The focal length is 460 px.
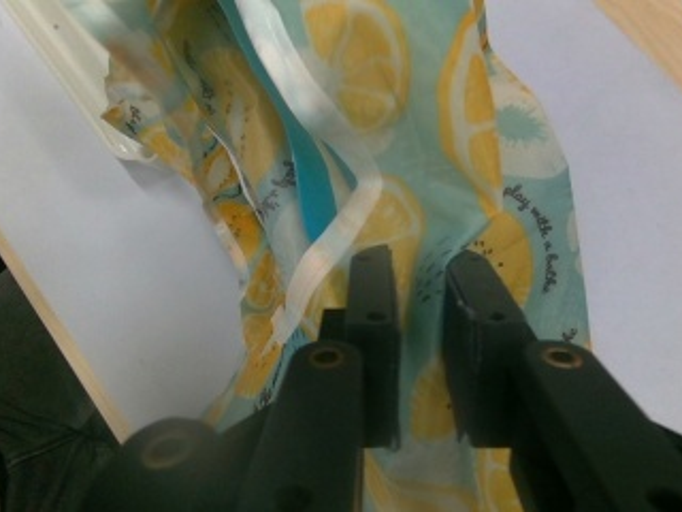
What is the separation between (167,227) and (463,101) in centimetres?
33.1

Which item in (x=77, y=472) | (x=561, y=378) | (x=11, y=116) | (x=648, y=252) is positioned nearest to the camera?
(x=561, y=378)

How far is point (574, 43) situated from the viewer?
36.0cm

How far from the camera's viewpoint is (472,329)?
2.92 inches

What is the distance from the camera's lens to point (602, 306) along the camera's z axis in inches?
13.05

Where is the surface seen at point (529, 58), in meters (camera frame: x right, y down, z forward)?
(0.153, -0.160, 0.363)

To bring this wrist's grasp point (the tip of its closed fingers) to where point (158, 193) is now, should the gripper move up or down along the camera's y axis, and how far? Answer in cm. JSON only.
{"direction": "up", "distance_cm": 5.8}

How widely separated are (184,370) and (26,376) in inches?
10.05

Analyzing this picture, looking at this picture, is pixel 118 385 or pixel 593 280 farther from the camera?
pixel 118 385

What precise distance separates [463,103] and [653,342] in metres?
0.32

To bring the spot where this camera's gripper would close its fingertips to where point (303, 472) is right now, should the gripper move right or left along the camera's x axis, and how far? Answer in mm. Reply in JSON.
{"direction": "left", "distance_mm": 21}

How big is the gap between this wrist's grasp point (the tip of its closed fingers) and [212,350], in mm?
288

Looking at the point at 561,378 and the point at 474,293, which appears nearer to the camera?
the point at 561,378

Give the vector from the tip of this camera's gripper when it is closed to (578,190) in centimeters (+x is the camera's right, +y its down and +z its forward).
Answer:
(16.7, -5.7, 23.3)

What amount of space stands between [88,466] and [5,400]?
111 mm

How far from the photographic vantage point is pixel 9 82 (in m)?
0.42

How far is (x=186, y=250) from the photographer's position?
380 mm

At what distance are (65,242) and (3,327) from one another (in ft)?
0.63

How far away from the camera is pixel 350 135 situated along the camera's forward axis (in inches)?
3.91

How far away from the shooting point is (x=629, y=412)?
5.3 centimetres

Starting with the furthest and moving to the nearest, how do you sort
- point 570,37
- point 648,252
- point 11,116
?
point 11,116, point 570,37, point 648,252

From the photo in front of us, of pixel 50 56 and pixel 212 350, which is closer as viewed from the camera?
pixel 212 350

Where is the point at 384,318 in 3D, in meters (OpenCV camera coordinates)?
(0.007, 0.010, 0.076)

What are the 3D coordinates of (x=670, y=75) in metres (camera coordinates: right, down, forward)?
(0.263, -0.144, 0.349)

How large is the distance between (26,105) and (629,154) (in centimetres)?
50.4

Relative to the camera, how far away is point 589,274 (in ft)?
1.10

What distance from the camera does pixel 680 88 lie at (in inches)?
13.63
